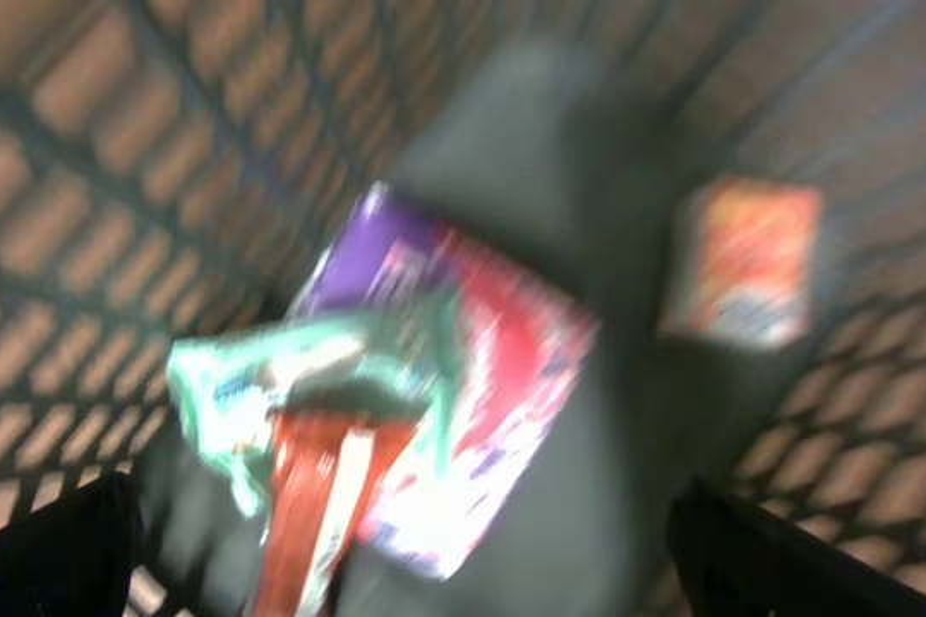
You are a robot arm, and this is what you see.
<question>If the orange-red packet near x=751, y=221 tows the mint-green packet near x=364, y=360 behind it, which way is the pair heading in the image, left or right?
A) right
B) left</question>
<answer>A</answer>
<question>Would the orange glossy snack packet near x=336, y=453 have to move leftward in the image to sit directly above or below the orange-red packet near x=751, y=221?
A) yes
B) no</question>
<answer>B</answer>
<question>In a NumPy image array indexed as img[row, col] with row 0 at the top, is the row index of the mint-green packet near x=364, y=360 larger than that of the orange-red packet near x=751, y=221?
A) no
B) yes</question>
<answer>B</answer>
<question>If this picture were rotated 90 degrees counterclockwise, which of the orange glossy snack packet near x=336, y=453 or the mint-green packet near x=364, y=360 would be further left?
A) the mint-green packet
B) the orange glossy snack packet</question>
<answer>A</answer>
